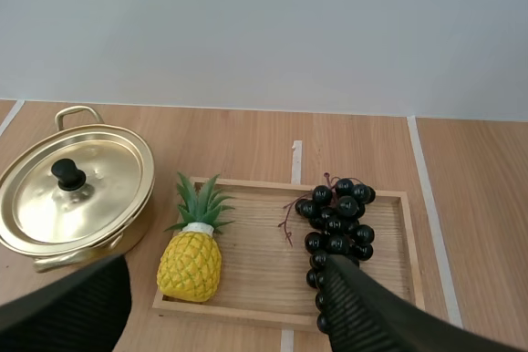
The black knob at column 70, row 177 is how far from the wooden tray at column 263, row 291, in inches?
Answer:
9.0 in
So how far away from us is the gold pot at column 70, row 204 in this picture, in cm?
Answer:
35.5 cm
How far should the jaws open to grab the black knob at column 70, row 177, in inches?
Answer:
1.3 in
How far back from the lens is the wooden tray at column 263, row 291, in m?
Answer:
0.365 m
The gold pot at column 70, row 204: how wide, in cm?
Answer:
16.5 cm
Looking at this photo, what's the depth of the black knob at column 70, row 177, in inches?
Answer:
14.0 in
